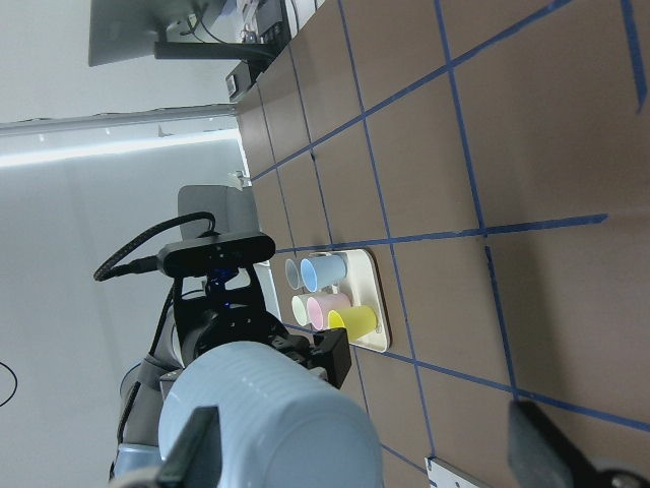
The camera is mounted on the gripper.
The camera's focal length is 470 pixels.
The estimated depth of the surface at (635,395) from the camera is 53 cm.
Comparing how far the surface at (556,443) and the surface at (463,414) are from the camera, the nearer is the surface at (556,443).
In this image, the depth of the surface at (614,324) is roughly 53 cm.
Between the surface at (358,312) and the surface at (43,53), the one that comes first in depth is the surface at (358,312).
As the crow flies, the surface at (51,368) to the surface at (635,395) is 214 cm.
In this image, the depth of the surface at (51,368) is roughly 200 cm.
